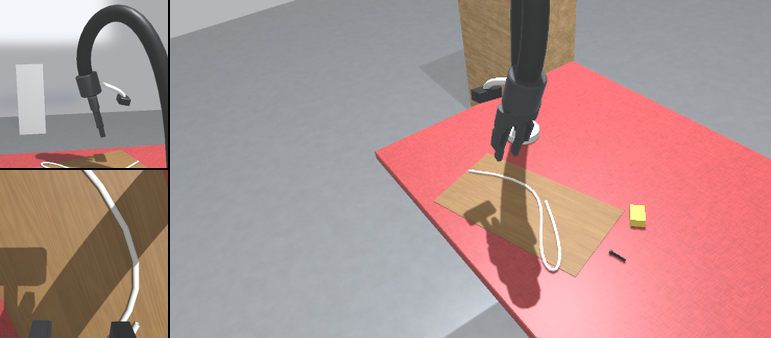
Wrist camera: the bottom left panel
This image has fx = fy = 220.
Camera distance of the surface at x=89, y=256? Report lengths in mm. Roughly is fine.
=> 235 millimeters
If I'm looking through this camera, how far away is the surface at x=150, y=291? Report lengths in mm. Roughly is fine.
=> 241 millimeters
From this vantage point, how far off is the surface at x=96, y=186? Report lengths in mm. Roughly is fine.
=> 213 millimeters
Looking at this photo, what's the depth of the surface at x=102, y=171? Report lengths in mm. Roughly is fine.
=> 214 millimeters
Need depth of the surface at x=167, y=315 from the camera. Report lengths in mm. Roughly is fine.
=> 247 millimeters
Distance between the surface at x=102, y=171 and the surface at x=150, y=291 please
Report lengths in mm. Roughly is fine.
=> 135 millimeters
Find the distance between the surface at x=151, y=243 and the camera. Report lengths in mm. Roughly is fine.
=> 229 millimeters
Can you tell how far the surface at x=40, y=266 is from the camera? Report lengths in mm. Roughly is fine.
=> 239 millimeters
